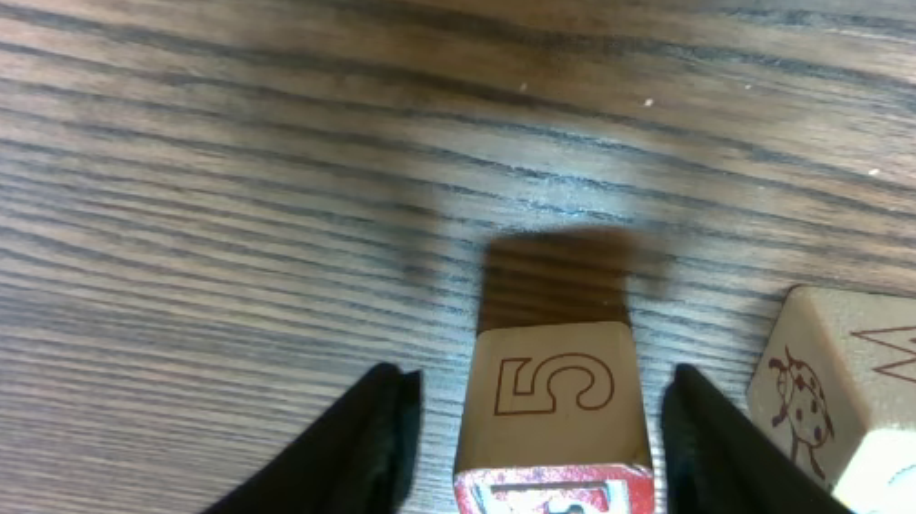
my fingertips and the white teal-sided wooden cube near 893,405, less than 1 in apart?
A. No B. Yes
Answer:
A. No
